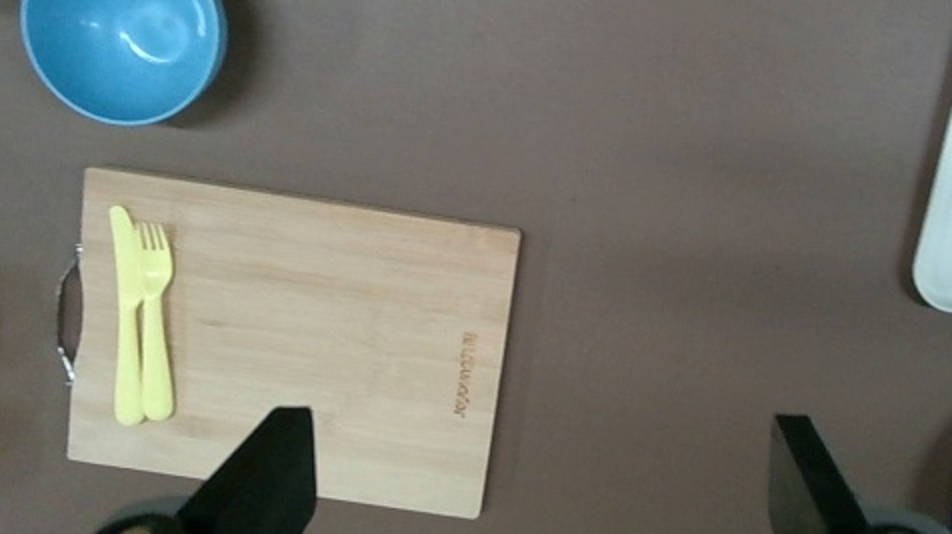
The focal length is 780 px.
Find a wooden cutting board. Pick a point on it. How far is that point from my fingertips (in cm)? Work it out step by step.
Where the fingertips would meet: at (543, 457), depth ≈ 16.4 cm
Wooden cutting board: at (357, 315), depth ≈ 59.3 cm
Forward = object depth − fingertip depth = 59.3 − 16.4 = 42.9 cm
Right of the fingertips ≈ -17.0 cm
Down from the fingertips ≈ 5.3 cm
Straight-line distance = √(forward² + right² + down²) = √(42.9² + (-17.0)² + 5.3²) = 46.4 cm
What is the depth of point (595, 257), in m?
0.602
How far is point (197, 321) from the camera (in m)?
0.592
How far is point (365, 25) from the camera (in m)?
0.576
